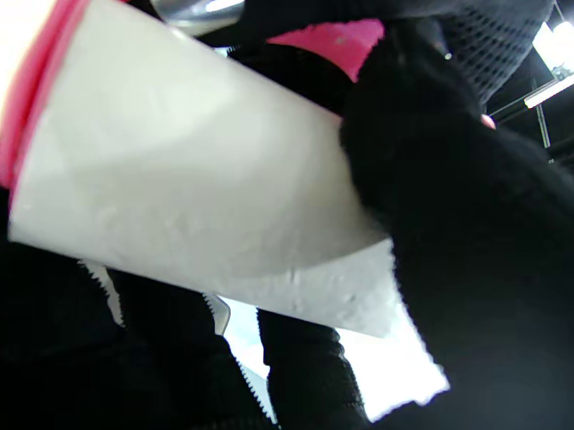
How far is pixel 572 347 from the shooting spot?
0.164ft

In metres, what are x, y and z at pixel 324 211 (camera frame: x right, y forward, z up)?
(0.008, 0.093, 0.001)

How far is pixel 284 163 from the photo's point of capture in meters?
0.088

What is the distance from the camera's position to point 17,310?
0.073 meters

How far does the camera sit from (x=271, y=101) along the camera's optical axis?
0.083 meters

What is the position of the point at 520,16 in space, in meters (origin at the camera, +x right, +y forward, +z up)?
(0.059, 0.106, 0.050)

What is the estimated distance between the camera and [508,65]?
11.6 centimetres

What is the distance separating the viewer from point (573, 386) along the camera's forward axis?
0.049m

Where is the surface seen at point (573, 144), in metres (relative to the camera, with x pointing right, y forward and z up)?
(2.086, 3.076, 0.517)

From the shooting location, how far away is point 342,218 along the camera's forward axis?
9.4cm

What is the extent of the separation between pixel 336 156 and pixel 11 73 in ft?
1.138

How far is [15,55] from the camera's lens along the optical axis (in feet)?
0.983

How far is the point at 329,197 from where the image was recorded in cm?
9.3

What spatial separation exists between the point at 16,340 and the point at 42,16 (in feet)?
1.055
